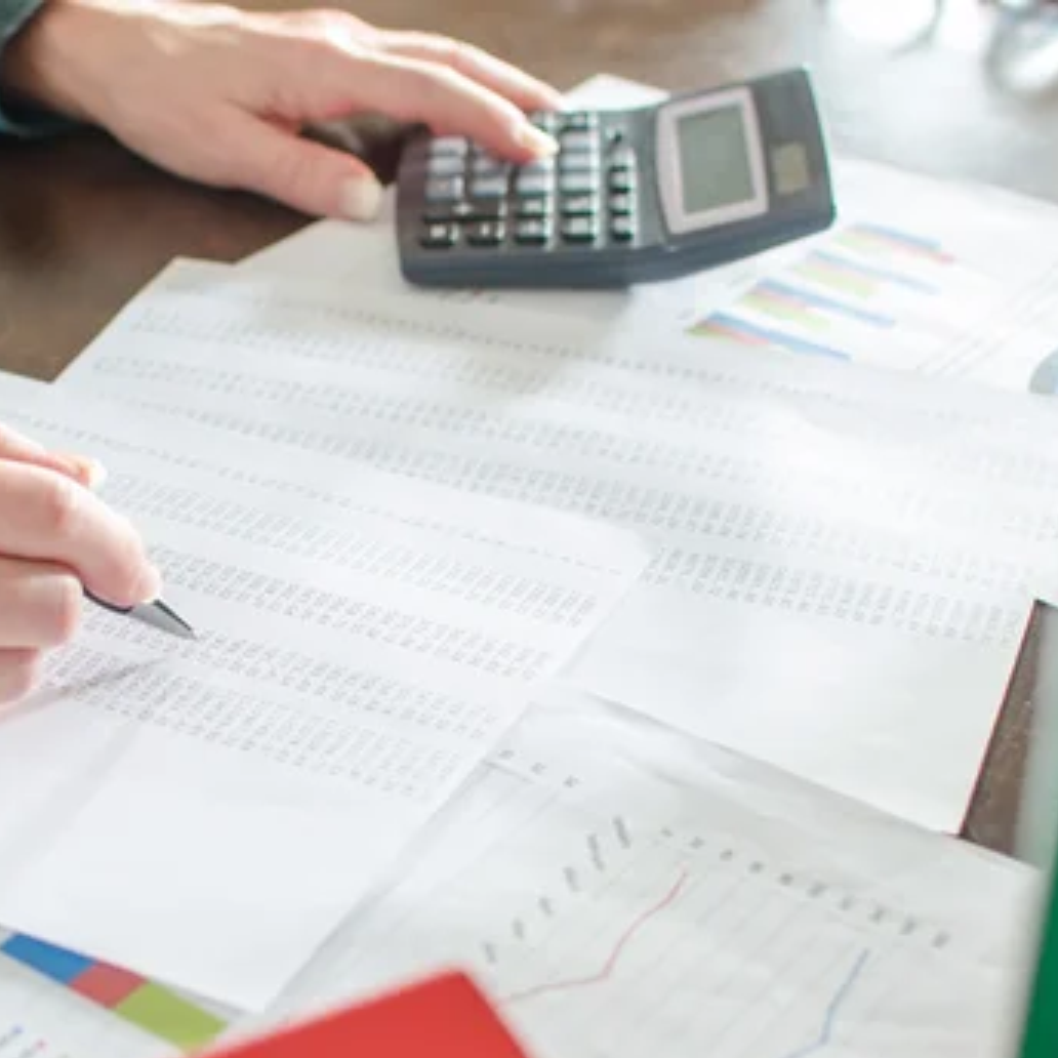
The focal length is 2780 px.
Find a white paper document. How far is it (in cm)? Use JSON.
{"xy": [699, 459], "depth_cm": 73.4}
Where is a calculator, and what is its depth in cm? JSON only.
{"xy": [619, 192], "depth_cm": 83.0}
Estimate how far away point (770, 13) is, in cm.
95.5
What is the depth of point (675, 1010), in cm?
58.4
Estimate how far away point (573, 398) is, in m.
0.767
